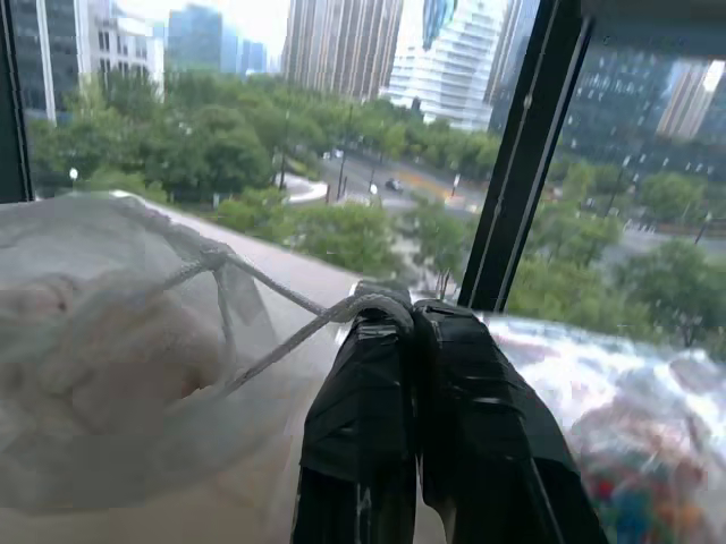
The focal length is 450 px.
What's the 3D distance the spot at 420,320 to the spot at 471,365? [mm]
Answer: Close to 17 millimeters.
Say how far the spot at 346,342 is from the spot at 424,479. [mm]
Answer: Close to 27 millimeters.
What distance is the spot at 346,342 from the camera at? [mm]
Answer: Maybe 85 millimeters.
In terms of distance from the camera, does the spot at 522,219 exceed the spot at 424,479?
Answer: yes
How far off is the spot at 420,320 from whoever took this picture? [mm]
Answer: Roughly 84 millimeters.
